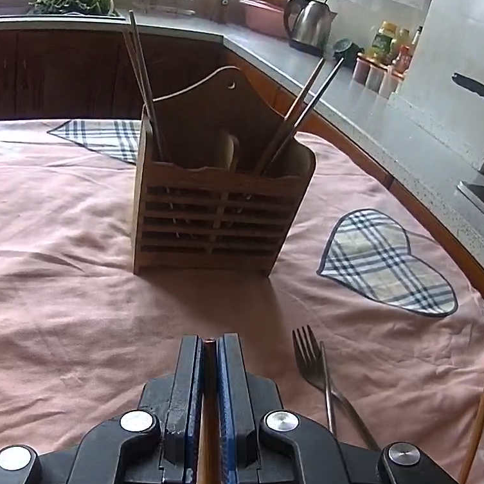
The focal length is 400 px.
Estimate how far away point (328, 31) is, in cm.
135.9
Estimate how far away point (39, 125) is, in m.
0.559
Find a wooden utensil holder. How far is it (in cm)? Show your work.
Location: (197, 218)
Edges: (223, 269), (225, 68)
Apparent size = √((225 − 223)² + (269 − 68)²) = 201 px
Actual size ≈ 18.8 cm
Distance = focal length × actual size ÷ apparent size = 400 × 18.8 ÷ 201 = 37.4 cm
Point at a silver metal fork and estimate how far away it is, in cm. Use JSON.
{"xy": [312, 360], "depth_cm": 32.5}
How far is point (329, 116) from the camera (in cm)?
79.4
